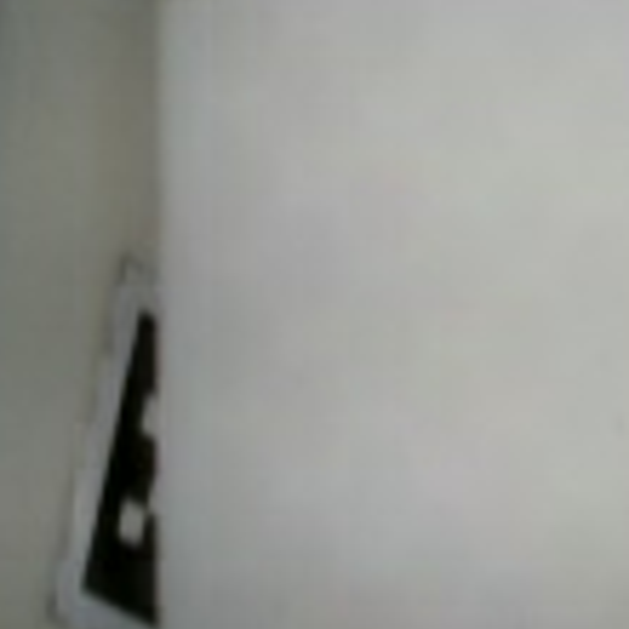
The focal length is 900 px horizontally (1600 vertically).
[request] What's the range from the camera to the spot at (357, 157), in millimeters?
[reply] It's about 65 mm away.
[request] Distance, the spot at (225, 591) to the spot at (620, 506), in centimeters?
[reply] It comes to 3 cm.
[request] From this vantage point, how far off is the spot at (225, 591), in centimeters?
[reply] I'd say 7 cm.
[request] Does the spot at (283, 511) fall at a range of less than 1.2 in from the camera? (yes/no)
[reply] No
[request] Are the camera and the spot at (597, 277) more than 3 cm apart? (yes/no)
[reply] Yes
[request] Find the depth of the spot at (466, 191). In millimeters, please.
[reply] 66 mm from the camera.
